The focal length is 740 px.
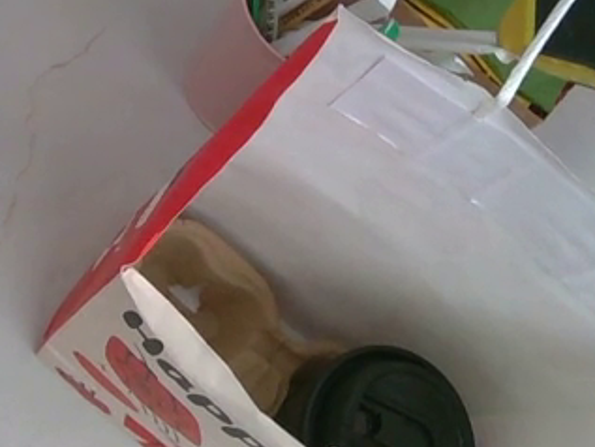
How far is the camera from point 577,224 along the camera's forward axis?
272 millimetres

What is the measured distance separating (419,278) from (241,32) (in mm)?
164

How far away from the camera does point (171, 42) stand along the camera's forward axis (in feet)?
1.641

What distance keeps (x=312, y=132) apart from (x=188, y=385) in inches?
5.20

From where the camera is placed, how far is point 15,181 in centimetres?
43.0

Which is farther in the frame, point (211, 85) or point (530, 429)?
point (211, 85)

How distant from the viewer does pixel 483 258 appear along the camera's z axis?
32.1 cm

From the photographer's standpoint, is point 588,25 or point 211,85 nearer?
point 588,25

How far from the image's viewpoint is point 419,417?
1.177 feet

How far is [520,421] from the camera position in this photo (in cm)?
38.0

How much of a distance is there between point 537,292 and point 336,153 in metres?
0.100

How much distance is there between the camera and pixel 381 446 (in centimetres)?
34.6

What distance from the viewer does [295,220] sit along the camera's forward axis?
37.7 centimetres

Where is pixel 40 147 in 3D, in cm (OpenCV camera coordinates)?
(-15.9, -4.6, 44.1)

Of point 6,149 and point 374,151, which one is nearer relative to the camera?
point 374,151

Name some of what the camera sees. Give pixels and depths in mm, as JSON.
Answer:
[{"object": "bag", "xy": [436, 173], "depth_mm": 291}, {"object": "takeout coffee", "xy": [380, 427], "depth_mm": 349}]

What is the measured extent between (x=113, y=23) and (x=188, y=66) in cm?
5.9

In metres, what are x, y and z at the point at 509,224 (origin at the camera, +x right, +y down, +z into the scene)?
(0.081, 0.000, 0.294)
